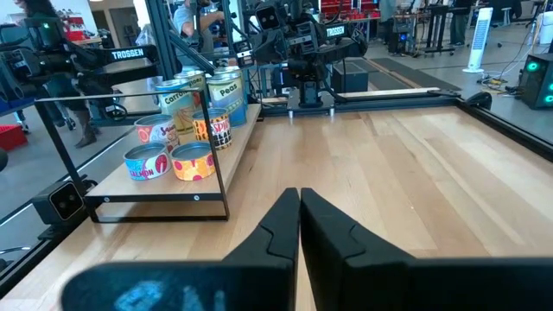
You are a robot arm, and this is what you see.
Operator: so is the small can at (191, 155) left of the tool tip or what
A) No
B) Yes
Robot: B
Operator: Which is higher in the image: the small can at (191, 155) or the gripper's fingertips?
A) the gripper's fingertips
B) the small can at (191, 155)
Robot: B
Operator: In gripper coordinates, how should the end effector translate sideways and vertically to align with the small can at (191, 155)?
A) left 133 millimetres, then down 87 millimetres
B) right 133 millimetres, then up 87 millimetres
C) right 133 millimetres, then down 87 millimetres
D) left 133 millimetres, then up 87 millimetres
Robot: A
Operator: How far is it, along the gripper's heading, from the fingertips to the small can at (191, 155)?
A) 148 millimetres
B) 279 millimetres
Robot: B
